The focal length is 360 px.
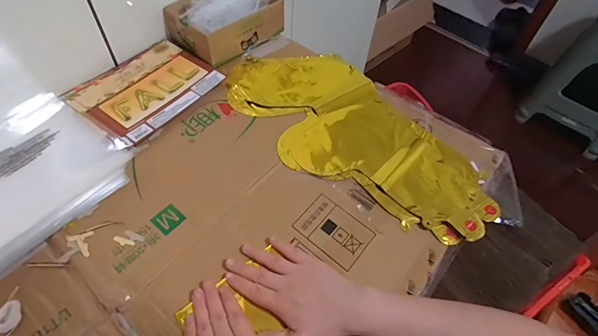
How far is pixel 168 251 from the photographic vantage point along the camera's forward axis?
44.7 centimetres

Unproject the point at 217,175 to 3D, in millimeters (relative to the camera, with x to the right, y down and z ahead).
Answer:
(-115, 9, 513)

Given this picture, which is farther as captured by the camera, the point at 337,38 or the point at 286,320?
the point at 337,38

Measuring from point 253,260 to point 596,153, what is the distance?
2.054 metres

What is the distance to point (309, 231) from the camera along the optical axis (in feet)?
1.555

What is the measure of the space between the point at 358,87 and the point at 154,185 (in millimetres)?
356

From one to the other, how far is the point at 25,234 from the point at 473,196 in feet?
1.930

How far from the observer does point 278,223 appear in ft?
1.560

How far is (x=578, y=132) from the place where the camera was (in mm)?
1791

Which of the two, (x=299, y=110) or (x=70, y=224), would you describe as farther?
(x=299, y=110)

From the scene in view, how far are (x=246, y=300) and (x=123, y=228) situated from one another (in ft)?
0.596

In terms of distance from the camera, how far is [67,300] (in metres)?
0.408

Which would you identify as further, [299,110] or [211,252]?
[299,110]

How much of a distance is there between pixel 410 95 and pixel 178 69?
63.8 cm

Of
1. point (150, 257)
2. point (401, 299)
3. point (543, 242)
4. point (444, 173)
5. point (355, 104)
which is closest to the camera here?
point (401, 299)

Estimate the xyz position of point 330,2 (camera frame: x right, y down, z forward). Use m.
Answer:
(0.115, -0.607, 1.301)

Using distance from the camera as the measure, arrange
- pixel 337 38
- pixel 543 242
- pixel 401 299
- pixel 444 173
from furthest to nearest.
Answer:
1. pixel 337 38
2. pixel 543 242
3. pixel 444 173
4. pixel 401 299

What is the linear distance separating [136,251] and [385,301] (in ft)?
0.966

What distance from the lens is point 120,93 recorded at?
0.582 metres

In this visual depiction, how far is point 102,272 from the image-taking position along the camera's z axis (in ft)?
1.401

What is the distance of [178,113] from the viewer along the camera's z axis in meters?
0.575

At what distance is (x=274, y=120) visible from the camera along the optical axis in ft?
1.908

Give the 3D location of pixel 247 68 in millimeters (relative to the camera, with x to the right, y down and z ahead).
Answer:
(-95, -181, 650)
